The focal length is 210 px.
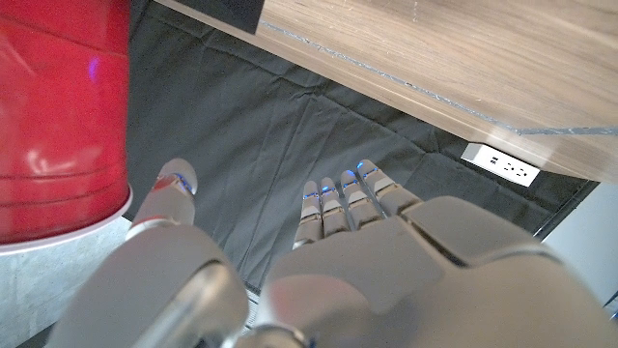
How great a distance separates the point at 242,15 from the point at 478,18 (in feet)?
0.554

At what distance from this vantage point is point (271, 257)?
863 millimetres

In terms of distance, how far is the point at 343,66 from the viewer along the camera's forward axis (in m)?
0.448

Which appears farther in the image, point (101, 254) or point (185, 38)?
point (101, 254)

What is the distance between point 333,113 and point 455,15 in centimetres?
53.5

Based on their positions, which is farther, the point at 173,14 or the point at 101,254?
the point at 101,254

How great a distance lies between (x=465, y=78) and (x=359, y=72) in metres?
0.223

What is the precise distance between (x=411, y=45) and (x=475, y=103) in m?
0.154

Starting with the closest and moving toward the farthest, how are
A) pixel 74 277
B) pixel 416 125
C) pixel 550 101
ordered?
1. pixel 550 101
2. pixel 416 125
3. pixel 74 277

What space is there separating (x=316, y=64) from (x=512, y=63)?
435 millimetres

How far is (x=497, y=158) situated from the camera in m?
0.529

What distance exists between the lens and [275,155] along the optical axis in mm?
764

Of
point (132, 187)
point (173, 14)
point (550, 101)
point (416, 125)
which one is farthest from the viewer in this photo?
point (132, 187)

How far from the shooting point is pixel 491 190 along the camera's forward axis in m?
0.645

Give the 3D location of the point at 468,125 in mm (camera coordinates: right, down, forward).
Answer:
(344, -105, 449)

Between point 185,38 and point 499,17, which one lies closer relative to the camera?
point 499,17

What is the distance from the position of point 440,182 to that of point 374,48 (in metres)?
0.529

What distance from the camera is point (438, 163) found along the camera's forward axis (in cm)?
66.1

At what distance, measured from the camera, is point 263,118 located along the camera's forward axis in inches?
29.34

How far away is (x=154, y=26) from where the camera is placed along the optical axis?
76.5 centimetres

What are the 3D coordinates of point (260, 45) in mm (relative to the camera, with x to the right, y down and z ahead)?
(-135, -377, 659)

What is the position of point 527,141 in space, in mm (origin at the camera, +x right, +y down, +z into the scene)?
(384, -60, 369)

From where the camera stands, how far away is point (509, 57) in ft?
0.598
